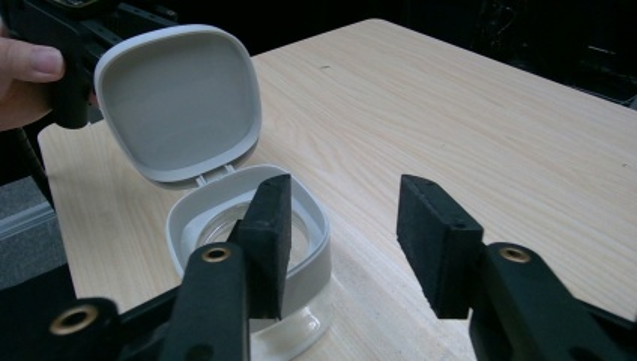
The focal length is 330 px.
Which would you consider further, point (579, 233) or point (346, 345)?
point (579, 233)

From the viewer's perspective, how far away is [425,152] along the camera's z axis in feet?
1.165

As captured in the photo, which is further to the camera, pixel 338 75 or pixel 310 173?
pixel 338 75

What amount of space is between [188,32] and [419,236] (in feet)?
0.442

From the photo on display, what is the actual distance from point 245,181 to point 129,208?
0.181 m

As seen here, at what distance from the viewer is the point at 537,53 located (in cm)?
171.4

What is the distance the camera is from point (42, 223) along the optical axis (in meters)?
1.101

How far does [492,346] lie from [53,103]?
323 millimetres

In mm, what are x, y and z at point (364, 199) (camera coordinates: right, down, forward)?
(44, 18, 309)

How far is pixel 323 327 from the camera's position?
225mm

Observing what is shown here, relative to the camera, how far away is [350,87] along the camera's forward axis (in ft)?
1.502

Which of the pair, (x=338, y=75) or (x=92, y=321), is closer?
(x=92, y=321)

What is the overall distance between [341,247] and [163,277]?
0.473 ft

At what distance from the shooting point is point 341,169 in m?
0.339

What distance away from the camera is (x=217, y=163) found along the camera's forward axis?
0.191m

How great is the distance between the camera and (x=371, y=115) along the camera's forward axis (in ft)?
1.339

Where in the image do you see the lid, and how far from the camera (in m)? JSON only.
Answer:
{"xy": [176, 97], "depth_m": 0.164}

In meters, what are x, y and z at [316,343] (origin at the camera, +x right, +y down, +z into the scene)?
(-0.001, 0.109, 0.218)
